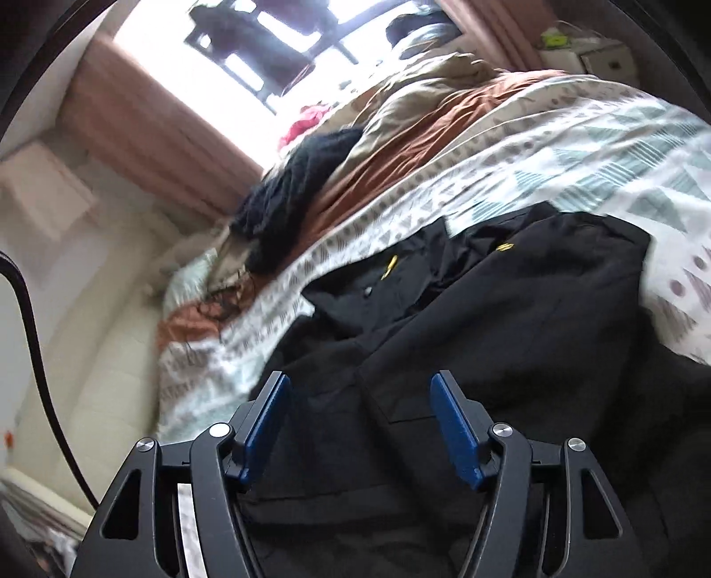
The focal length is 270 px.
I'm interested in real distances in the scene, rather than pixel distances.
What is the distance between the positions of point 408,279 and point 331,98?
1664 mm

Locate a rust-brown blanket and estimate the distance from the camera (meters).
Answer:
(422,142), 0.556 meters

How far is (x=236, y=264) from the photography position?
94.6 cm

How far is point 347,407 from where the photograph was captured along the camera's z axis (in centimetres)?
26.9

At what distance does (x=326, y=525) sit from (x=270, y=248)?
2.164 ft

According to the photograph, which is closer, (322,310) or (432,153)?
(322,310)

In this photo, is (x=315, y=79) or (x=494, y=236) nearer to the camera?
(x=494, y=236)

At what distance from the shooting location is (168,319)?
920mm

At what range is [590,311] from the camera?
133 millimetres

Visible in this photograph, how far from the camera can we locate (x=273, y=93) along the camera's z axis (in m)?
1.271

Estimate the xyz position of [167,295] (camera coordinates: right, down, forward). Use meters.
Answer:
(-0.879, -0.044, 1.038)

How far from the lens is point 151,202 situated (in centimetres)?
129.3

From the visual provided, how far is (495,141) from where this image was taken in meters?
0.384

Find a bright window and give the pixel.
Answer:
(204, 87)

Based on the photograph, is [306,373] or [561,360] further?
[306,373]

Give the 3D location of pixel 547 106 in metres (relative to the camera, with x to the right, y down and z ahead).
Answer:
(0.367, -0.389, 0.329)

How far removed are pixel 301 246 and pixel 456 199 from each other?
42.8 cm

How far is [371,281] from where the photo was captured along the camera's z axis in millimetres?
404

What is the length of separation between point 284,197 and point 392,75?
926 millimetres
